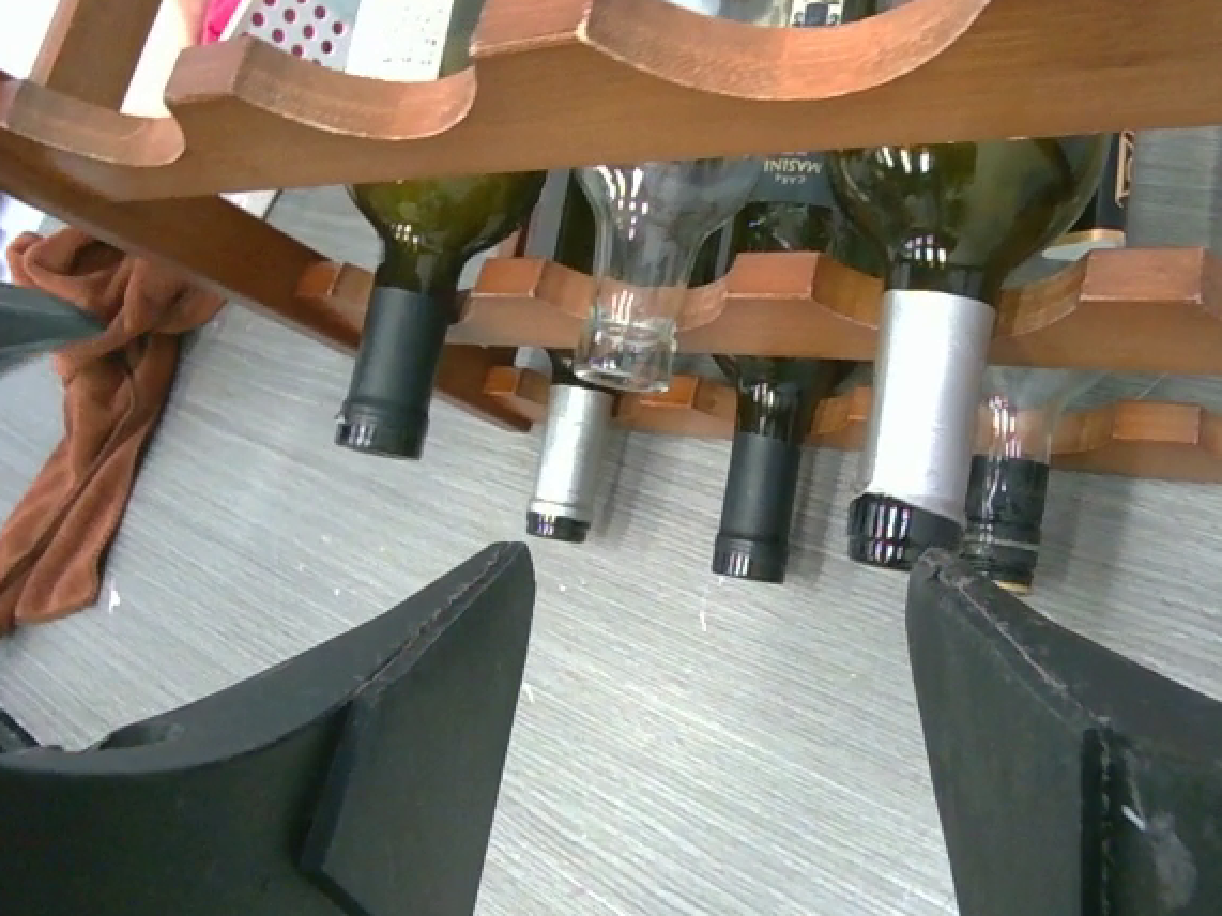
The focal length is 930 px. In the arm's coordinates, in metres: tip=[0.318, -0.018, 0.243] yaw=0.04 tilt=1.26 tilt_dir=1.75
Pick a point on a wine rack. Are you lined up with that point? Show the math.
Wine rack: pixel (1092, 31)
Spot straight below the gripper: (961, 700)
Offset right in the image ≈ 0.069 m
Offset up in the image ≈ 0.066 m
Image right, in the arm's axes = (cos(yaw), sin(yaw)) = (cos(0.04), sin(0.04)) = (0.999, 0.040)
Image up, in the arm's axes = (-sin(yaw), cos(yaw)) = (-0.040, 0.999)
Move = offset right · image right + offset up · image up = 0.069 · (0.999, 0.040) + 0.066 · (-0.040, 0.999) = (0.066, 0.069) m
Target = tip + move = (0.318, -0.018) + (0.066, 0.069) = (0.384, 0.051) m
Distance to move = √(0.066² + 0.069²) = 0.095 m
Lined up (within 0.02 m)? 0.095 ≥ 0.02, so no
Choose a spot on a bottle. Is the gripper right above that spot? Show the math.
Bottle: pixel (444, 219)
Spot straight below the gripper: (961, 700)
Offset right in the image ≈ -0.135 m
Offset up in the image ≈ 0.152 m
Image right, in the arm's axes = (cos(yaw), sin(yaw)) = (cos(0.04), sin(0.04)) = (0.999, 0.040)
Image up, in the arm's axes = (-sin(yaw), cos(yaw)) = (-0.040, 0.999)
Move = offset right · image right + offset up · image up = -0.135 · (0.999, 0.040) + 0.152 · (-0.040, 0.999) = (-0.141, 0.146) m
Target = tip + move = (0.318, -0.018) + (-0.141, 0.146) = (0.177, 0.128) m
Distance to move = √((-0.141)² + 0.146²) = 0.203 m
Lined up (within 0.02 m)? 0.203 ≥ 0.02, so no
